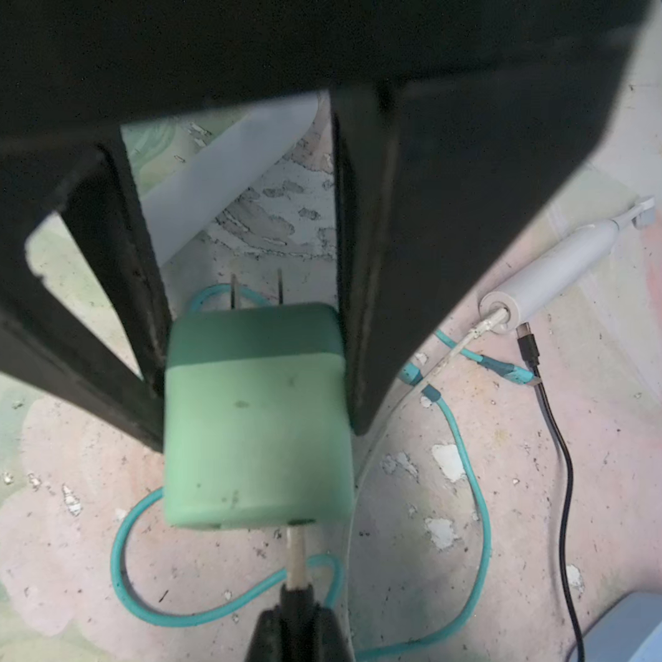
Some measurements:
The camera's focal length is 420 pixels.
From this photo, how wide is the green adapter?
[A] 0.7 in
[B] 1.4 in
B
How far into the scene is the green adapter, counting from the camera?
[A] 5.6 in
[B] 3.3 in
B
